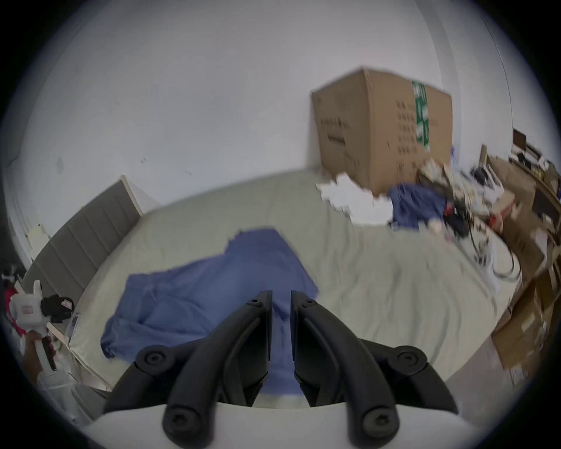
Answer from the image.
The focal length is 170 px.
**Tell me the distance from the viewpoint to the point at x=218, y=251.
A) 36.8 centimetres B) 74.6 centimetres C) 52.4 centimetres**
C

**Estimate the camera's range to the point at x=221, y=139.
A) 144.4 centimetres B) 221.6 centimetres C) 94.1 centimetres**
C

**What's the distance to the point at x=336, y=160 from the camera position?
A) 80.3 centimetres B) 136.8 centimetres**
A

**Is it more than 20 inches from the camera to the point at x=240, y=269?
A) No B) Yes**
A

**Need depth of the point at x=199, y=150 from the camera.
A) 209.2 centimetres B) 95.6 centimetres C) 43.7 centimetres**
B

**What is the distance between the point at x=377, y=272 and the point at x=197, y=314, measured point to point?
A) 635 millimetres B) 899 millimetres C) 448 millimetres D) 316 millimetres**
C

